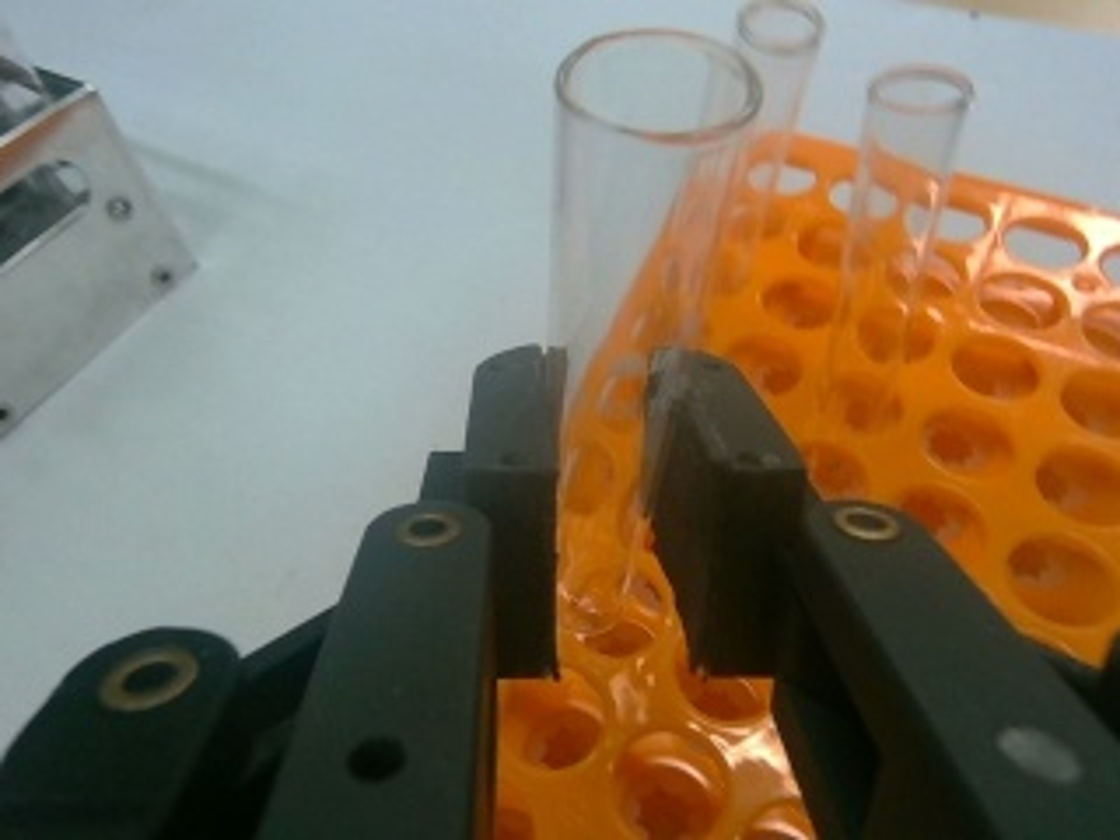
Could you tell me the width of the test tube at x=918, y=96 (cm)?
Close to 1.5 cm.
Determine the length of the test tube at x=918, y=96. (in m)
0.072 m, roughly.
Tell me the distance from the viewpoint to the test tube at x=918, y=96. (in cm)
About 11.6 cm.
